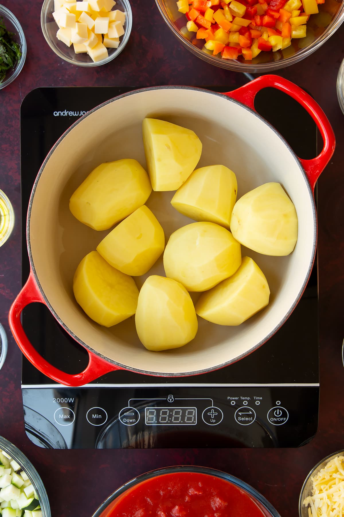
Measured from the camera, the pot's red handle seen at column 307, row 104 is 45 centimetres away.
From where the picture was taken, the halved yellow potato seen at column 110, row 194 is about 49 centimetres away.
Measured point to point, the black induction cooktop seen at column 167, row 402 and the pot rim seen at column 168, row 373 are 9 centimetres apart.
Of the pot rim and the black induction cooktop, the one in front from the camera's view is the pot rim.
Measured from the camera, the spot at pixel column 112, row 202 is 49 centimetres away.
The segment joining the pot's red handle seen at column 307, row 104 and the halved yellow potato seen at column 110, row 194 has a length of 19 centimetres.
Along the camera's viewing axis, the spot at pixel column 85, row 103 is 51 centimetres out.
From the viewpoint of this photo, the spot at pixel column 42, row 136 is 51 centimetres away.
